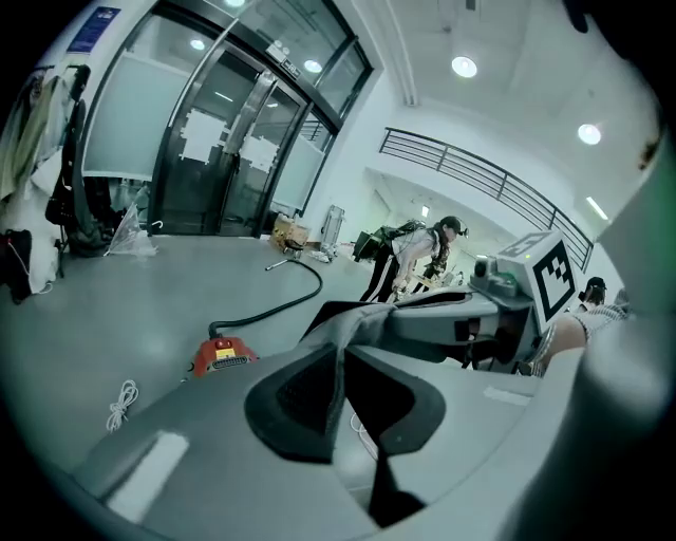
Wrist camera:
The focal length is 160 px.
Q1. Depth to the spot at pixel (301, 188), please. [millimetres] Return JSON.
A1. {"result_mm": 3023}

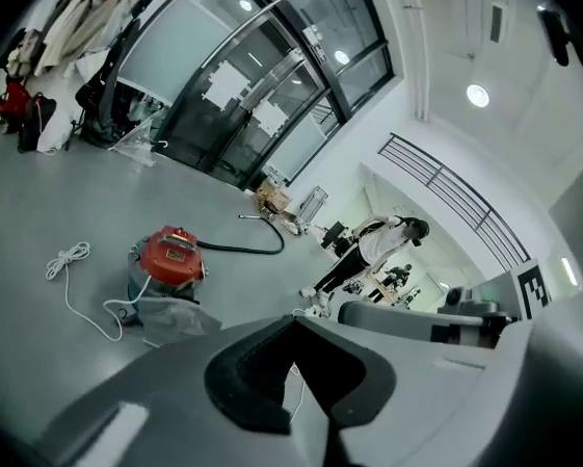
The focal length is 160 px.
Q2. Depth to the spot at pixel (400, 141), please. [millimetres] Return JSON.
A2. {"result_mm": 3524}

